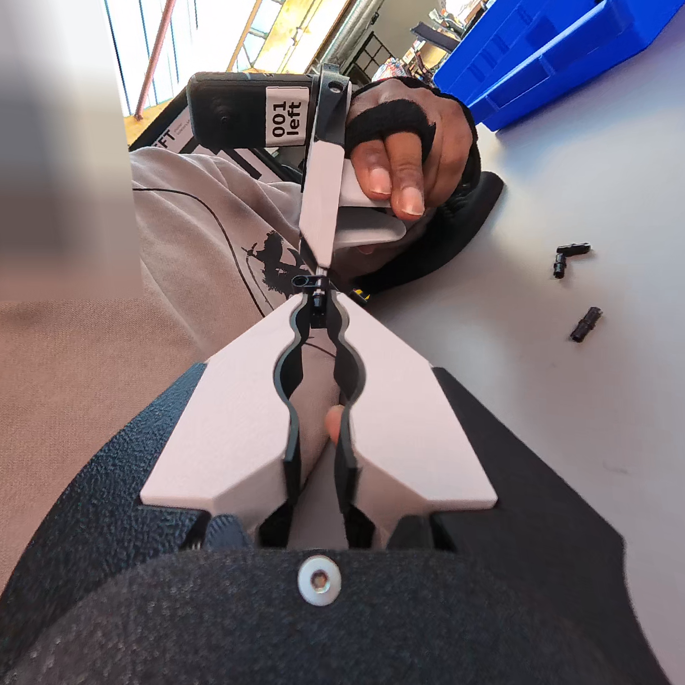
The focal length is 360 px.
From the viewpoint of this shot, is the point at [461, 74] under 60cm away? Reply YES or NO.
YES.
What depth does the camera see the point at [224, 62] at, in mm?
~4736mm.
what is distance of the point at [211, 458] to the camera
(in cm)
~7.0cm.
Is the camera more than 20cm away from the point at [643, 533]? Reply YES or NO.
NO.
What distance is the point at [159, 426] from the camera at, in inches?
~3.0in.
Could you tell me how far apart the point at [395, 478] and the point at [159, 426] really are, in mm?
~50mm.
